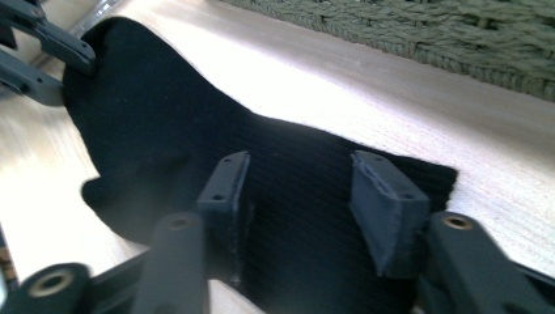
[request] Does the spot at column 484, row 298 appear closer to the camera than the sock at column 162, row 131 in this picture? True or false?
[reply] true
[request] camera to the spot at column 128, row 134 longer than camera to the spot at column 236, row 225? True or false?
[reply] true
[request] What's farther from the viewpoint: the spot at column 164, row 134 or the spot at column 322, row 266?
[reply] the spot at column 164, row 134
